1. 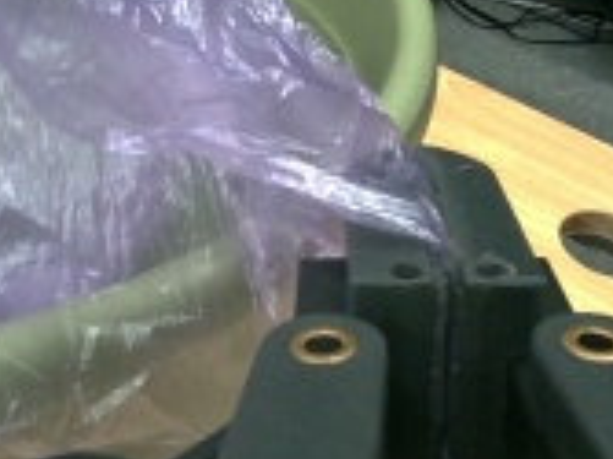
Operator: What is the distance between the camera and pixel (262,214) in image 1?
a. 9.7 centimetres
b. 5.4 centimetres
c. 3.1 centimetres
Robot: a
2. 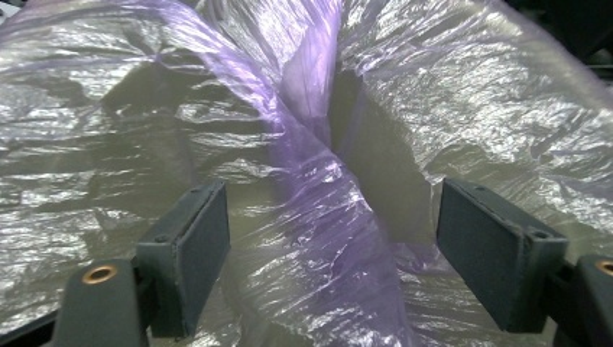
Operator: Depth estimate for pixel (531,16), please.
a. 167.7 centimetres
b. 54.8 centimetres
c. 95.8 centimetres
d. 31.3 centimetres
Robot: a
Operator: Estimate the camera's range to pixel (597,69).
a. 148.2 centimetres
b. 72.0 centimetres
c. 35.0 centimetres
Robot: a
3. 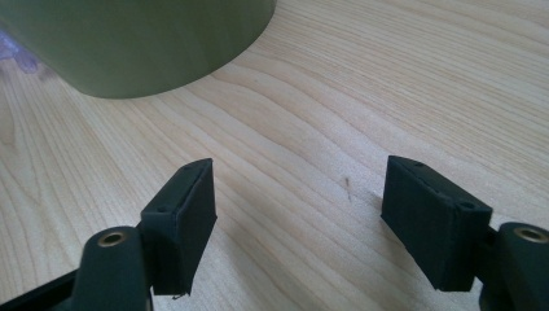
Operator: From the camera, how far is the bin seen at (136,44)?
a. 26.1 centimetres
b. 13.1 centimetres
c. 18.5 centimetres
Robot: b
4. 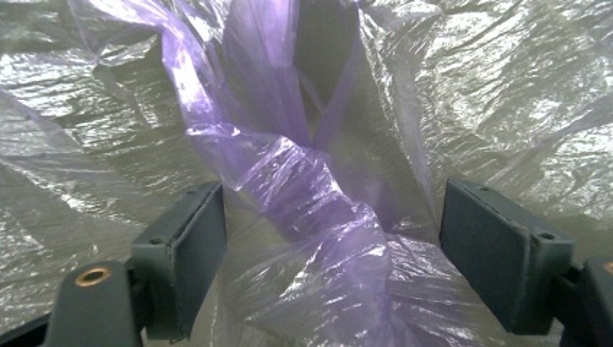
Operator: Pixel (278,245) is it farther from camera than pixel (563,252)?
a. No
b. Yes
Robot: b
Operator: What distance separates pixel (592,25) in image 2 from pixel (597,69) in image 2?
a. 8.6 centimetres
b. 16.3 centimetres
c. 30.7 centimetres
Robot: c
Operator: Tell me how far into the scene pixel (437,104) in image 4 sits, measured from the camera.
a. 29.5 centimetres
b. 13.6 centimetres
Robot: b
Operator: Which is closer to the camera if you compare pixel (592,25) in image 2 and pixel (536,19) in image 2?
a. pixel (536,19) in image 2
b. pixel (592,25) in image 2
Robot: b
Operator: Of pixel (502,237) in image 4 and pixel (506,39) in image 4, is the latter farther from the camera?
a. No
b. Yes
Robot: b
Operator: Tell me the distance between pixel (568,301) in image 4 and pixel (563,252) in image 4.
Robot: 0.9 centimetres.
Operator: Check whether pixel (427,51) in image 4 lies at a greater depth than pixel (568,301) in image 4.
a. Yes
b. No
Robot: a
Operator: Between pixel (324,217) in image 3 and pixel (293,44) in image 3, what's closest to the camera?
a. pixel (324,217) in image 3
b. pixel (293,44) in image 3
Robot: a
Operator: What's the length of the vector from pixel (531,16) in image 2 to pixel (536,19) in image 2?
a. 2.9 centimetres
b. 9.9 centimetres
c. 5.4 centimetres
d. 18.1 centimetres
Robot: a
